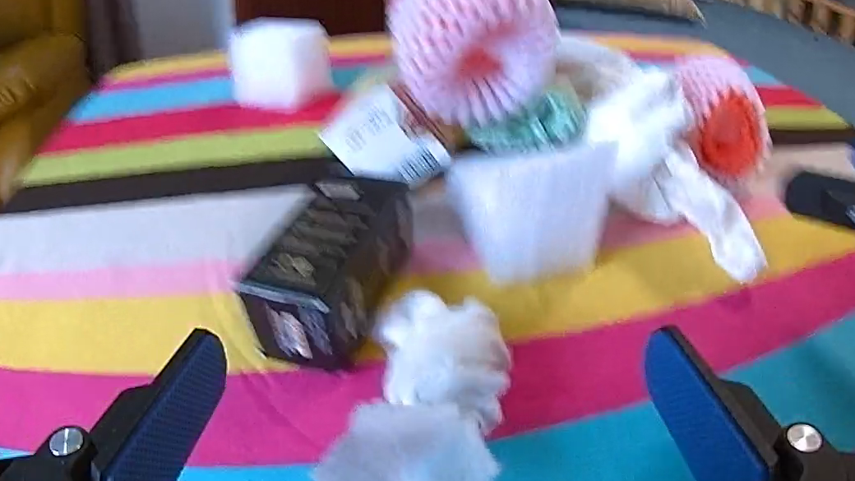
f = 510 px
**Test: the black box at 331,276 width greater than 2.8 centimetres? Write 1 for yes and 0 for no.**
1

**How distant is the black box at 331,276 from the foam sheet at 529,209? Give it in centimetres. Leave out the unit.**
9.1

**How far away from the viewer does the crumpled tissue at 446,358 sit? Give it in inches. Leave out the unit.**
6.7

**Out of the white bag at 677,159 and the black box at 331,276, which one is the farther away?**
white bag

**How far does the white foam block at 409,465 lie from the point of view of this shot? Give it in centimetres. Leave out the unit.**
12.8

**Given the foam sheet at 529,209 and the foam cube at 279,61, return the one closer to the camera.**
foam sheet

